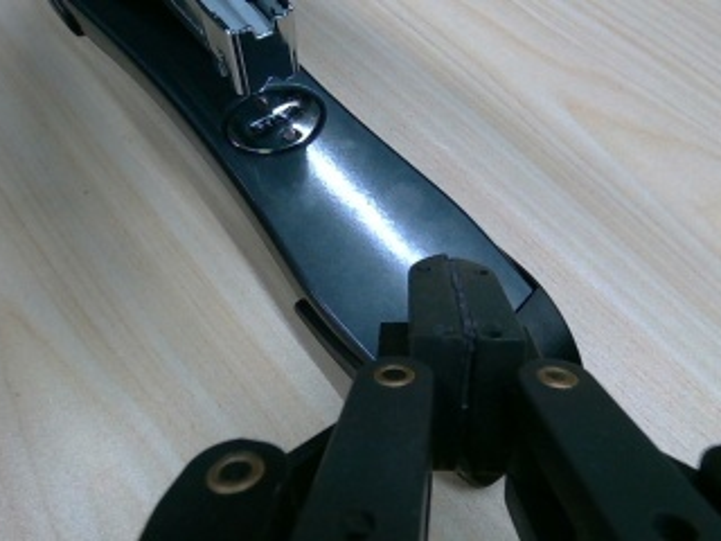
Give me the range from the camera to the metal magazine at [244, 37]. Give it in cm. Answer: That's 11.6 centimeters.
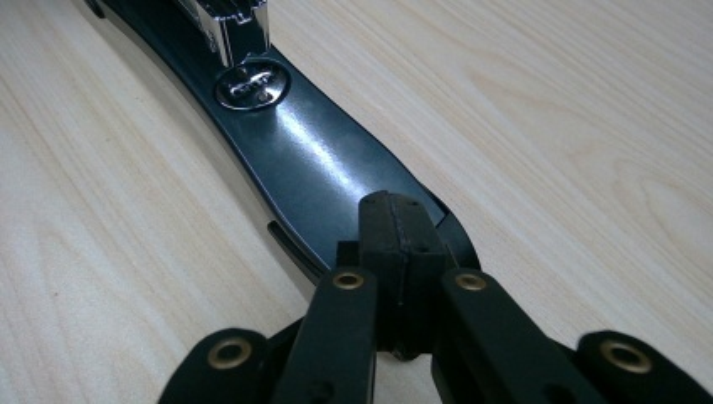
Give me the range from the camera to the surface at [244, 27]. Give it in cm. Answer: That's 11.2 centimeters.
